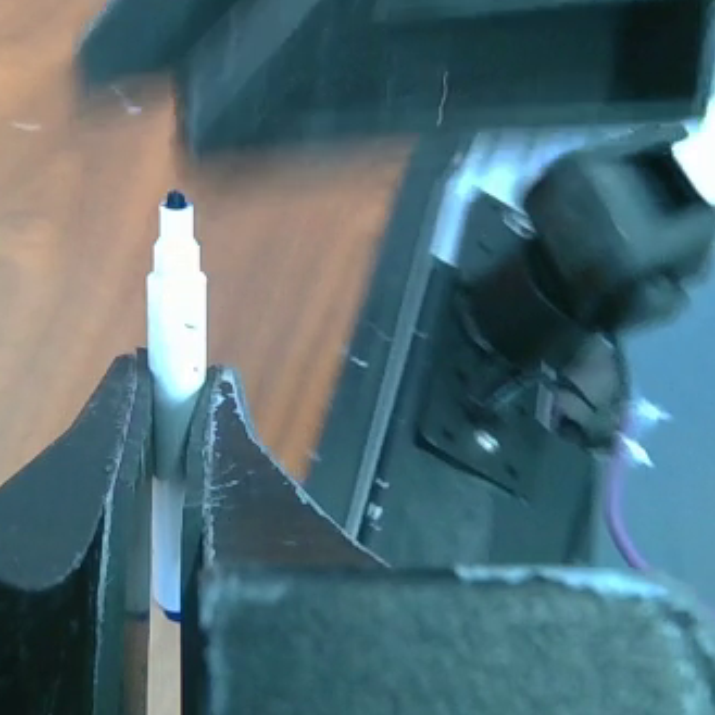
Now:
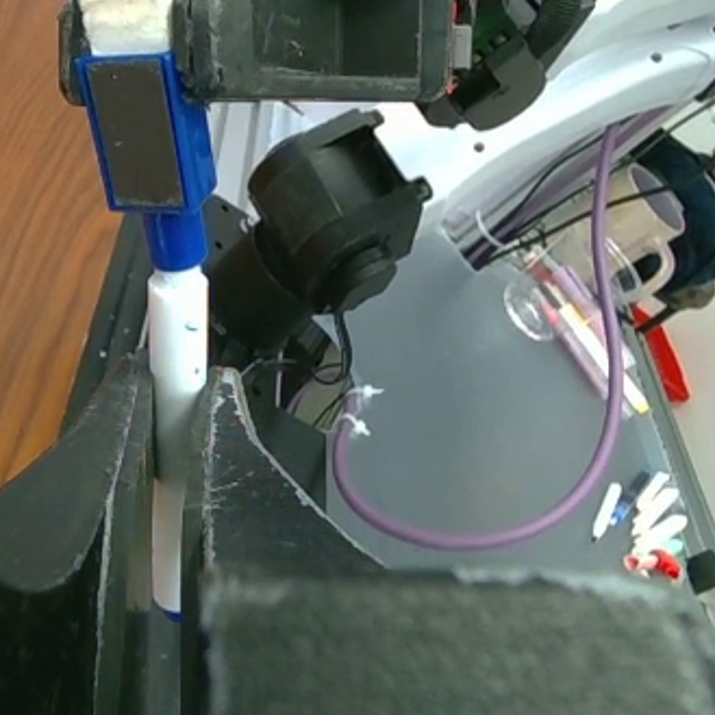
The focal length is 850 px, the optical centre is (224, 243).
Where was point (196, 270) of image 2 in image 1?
moved
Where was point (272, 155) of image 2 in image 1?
[551, 169]
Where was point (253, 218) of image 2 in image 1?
[525, 215]
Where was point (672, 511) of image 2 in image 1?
out of view
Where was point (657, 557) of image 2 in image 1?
out of view
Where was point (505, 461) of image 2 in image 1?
out of view
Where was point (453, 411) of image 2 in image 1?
out of view
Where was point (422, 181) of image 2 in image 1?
out of view
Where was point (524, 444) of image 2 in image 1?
out of view
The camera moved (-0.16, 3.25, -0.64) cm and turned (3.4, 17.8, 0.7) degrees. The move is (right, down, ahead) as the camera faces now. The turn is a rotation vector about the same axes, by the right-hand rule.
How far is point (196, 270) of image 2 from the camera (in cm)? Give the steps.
Match in image 1: it moved, so can't triangulate
Estimated depth ≈ 12.1 cm
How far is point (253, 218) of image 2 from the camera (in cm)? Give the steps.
Match in image 1: (525, 215)
Lens distortion: small
Without the rotation = (525, 215) rotated by (-3.4, -17.8, -0.7) degrees = (249, 264)
Shift in y = 264 − 218 = 46 px
Pixels from centre = 264 − 243 = 21 px
Depth = (focal length × move down − pixels from centre × move ahead) ÷ shift = (850 × 3.25 − 21 × (-0.64)) ÷ 46 = (2762.5 − (-13.44)) ÷ 46 = 2775.94 ÷ 46 = 60.3 cm
